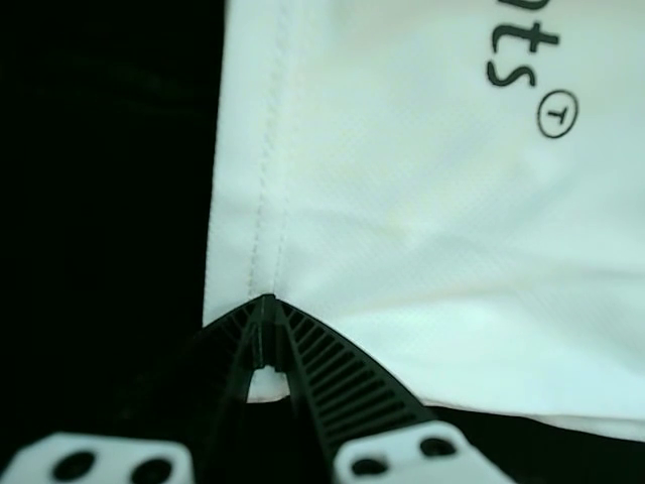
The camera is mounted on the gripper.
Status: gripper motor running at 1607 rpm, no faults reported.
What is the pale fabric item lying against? A black background
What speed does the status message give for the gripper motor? 1607 rpm
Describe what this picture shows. A black ribbed two-fingered gripper is at the corner of a white fabric item with stitched edging and partly visible black lettering.
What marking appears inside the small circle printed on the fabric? The circle has a letter T inside it.
Estimate, in the real 3D scene, the distance from pixel x=375, y=369 to pixel x=505, y=245. Use inches. Number only. 3.1
